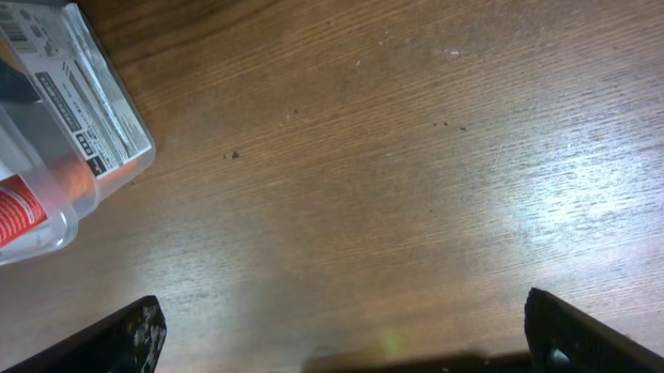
The distance between the lens and the spot at pixel (381, 73) is 8 in.
The estimated depth of the spot at pixel (429, 199) from the camera is 9 in.
Going straight from the spot at pixel (484, 84) to the spot at pixel (547, 142) covers 2 in.
